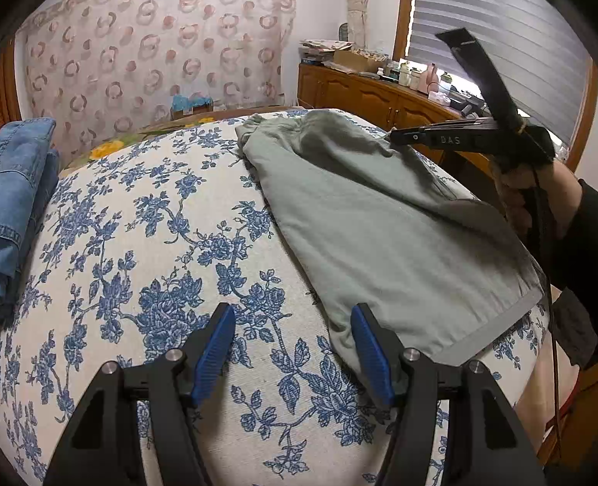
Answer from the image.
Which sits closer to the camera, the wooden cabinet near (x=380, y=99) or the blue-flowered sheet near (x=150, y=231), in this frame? The blue-flowered sheet sits closer.
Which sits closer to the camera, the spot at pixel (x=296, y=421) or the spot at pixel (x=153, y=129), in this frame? The spot at pixel (x=296, y=421) sits closer.
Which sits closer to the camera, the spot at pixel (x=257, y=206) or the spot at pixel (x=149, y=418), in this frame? The spot at pixel (x=149, y=418) sits closer.
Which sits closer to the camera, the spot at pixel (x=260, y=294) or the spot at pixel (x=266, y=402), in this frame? The spot at pixel (x=266, y=402) sits closer.
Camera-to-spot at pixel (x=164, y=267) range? The spot at pixel (x=164, y=267) sits about 13.8 centimeters away.
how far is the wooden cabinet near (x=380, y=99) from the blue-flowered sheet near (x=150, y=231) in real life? About 152.1 centimeters apart.
